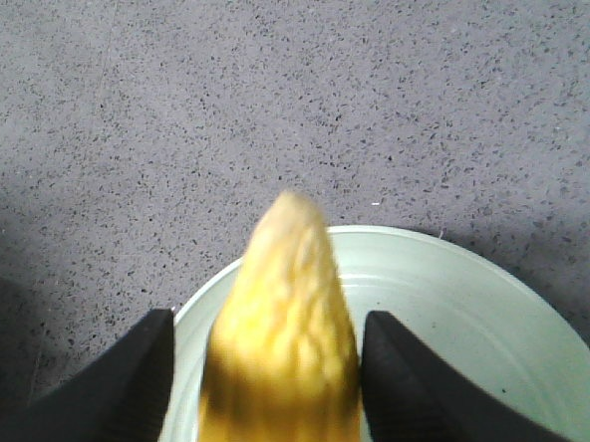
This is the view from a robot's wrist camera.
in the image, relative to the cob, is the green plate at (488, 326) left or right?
Right
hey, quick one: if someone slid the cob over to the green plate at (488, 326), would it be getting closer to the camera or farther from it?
Farther
